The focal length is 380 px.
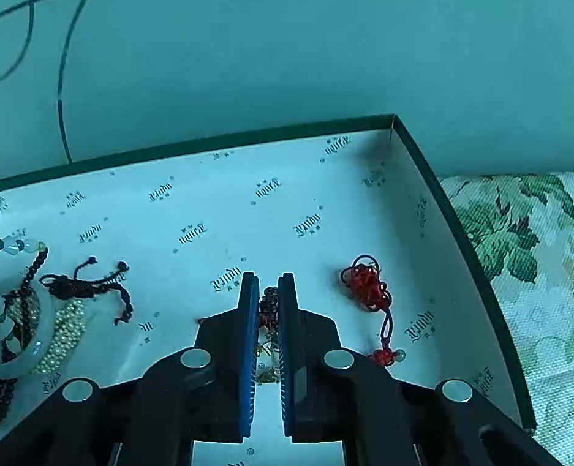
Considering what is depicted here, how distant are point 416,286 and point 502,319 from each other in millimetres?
59

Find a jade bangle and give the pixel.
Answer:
[22,363]

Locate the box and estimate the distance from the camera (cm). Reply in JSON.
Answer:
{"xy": [206, 147], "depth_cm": 24.2}

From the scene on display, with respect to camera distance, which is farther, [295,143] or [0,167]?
[0,167]

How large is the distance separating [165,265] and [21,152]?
202 millimetres

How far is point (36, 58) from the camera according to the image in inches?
8.32

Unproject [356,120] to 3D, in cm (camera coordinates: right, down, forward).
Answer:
(4.6, -7.3, 24.0)

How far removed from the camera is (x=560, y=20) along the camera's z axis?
18.7 centimetres

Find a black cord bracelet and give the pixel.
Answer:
(73, 288)

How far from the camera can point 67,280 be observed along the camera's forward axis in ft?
0.679

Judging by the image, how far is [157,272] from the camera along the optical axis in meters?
0.218

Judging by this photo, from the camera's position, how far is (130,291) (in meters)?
0.210

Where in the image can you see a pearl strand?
[65, 330]

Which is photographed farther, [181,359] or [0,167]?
[0,167]

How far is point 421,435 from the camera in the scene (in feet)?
0.225

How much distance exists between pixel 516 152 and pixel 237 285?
0.258 m

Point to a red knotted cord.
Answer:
(366, 283)

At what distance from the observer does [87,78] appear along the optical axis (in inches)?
9.02

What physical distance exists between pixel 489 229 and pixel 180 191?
210 mm

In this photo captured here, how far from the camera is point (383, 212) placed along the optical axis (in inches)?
9.17

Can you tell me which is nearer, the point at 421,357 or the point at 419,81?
the point at 421,357

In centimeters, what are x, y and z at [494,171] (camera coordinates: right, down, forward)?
(18.5, -5.0, 29.8)
